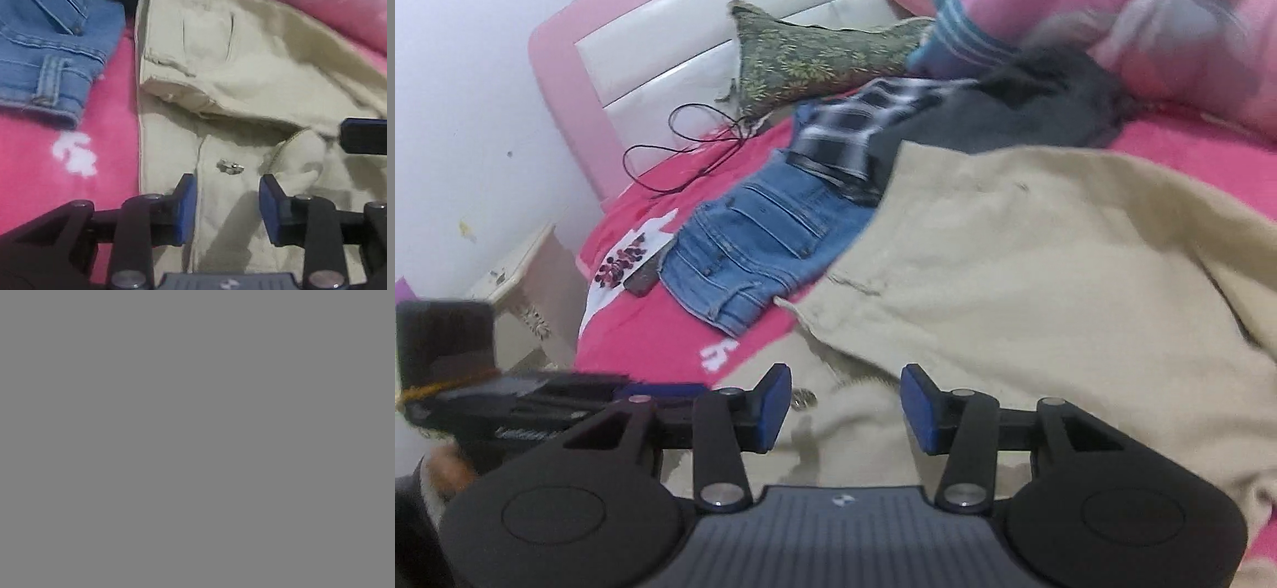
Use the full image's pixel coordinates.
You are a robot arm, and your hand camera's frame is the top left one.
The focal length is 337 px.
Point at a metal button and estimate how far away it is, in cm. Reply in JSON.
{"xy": [229, 167], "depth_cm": 18.6}
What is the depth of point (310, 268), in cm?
6.5
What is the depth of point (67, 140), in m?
0.168
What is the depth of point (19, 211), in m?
0.121
